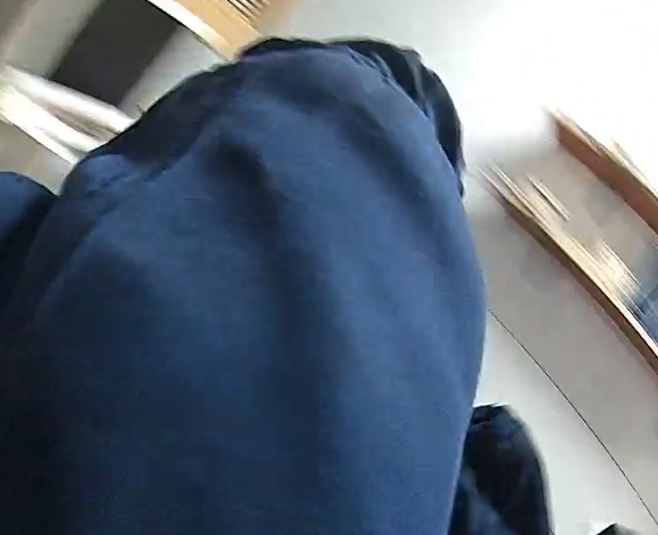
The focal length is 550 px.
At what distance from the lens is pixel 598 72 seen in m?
1.833

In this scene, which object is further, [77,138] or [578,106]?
[578,106]

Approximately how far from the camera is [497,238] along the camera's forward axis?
1889 millimetres

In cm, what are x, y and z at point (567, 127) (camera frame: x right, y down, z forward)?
(81.5, -49.3, 168.9)

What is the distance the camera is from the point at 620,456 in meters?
1.549

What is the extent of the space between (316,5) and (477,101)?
2.909ft

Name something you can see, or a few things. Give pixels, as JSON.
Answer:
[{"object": "navy blue garment", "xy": [204, 464]}]

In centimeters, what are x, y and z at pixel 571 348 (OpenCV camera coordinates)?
(81.7, 21.7, 170.0)

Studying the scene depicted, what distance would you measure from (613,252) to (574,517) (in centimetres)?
84.4

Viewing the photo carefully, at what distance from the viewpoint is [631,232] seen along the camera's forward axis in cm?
165.2

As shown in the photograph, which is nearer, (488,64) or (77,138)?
(77,138)

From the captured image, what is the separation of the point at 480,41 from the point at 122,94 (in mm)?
1556

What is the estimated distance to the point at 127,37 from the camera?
93.5cm

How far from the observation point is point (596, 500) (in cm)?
154.0

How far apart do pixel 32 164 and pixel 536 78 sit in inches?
70.84

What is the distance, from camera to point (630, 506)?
1485 millimetres

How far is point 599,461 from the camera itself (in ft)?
5.159
